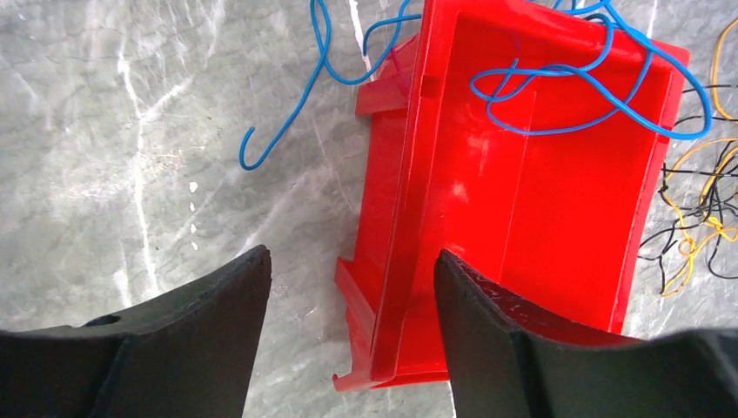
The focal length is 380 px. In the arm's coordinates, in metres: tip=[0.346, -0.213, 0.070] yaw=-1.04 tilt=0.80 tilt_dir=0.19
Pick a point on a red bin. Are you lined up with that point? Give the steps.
Red bin: at (531, 202)
Where the gripper would land if lowered vertically: (323, 229)
Error right in the image ~ 0.120 m
Error up in the image ~ 0.013 m
Image right, in the arm's axes = (cos(yaw), sin(yaw)) = (cos(-1.04), sin(-1.04)) = (0.506, -0.862)
Image up, in the arm's axes = (-sin(yaw), cos(yaw)) = (0.862, 0.506)
Move = error right * image right + error up * image up = 0.120 * (0.506, -0.862) + 0.013 * (0.862, 0.506) = (0.072, -0.097) m
Target = tip + move = (0.346, -0.213) + (0.072, -0.097) = (0.418, -0.310) m
Length of the move = sqrt(0.072**2 + (-0.097)**2) = 0.121 m
Lined up (within 0.02 m)? 0.121 >= 0.02, so no
